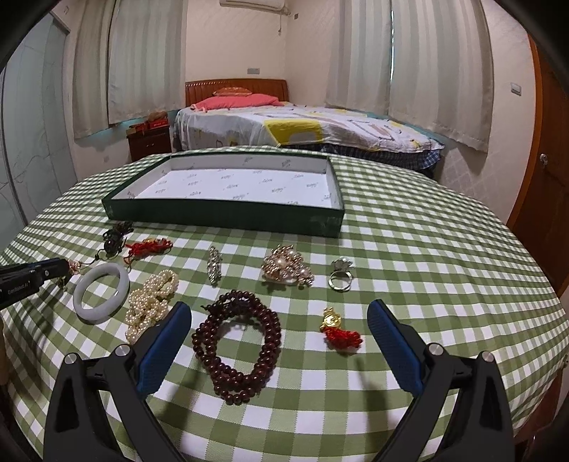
**Question:** What's the depth of the spot at (x=281, y=79) in this frame?
**Answer:** The depth is 2.394 m.

**Question:** How far does the camera sit from the spot at (x=158, y=382)?
**Answer:** It's 0.064 m away.

**Question:** Compare the depth of the spot at (x=349, y=214) and the spot at (x=303, y=104). Which is farther?
**Answer:** Probably the spot at (x=303, y=104).

**Question:** The spot at (x=101, y=215) or the spot at (x=429, y=152): which one is nearer the camera?
**Answer:** I'd say the spot at (x=101, y=215).

**Question:** Depth reading at the spot at (x=193, y=115)?
**Answer:** About 1.397 m from the camera.

**Question:** Tell me the distance between the spot at (x=429, y=152) and the spot at (x=303, y=104).
**Answer:** It comes to 1.846 m.

**Question:** Kindly provide the distance between the spot at (x=193, y=115) and the spot at (x=349, y=214).
**Answer:** 1.658 m or so.

